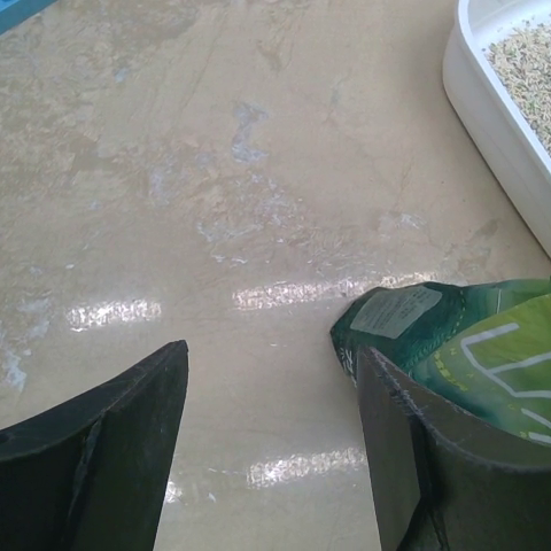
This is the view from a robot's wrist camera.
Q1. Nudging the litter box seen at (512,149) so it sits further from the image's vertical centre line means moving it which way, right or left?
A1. Right

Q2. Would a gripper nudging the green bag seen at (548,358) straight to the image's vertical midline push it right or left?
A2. Left

